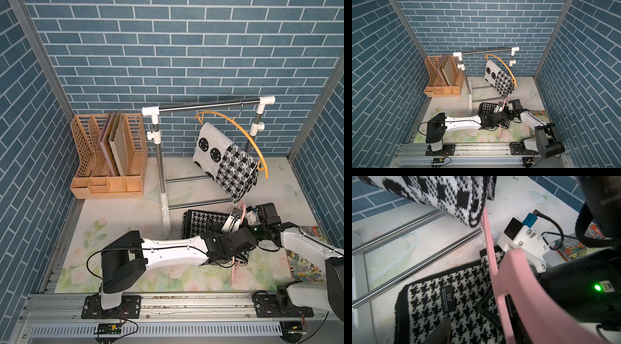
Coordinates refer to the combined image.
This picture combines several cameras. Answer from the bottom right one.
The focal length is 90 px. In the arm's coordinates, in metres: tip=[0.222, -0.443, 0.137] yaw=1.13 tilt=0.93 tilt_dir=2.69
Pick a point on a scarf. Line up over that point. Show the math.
Scarf: pixel (427, 299)
Going straight down, the gripper lands at: (483, 315)
Offset right in the image ≈ -0.131 m
Offset up in the image ≈ 0.031 m
Image right, in the arm's axes = (cos(yaw), sin(yaw)) = (cos(1.13), sin(1.13)) = (0.427, 0.904)
Image up, in the arm's axes = (-sin(yaw), cos(yaw)) = (-0.904, 0.427)
Move = offset right * image right + offset up * image up = -0.131 * (0.427, 0.904) + 0.031 * (-0.904, 0.427) = (-0.084, -0.105) m
Target = tip + move = (0.222, -0.443) + (-0.084, -0.105) = (0.138, -0.548) m
Length of the move = sqrt((-0.084)^2 + (-0.105)^2) = 0.134 m
Lined up before the move (within 0.02 m)? 0.134 >= 0.02, so no
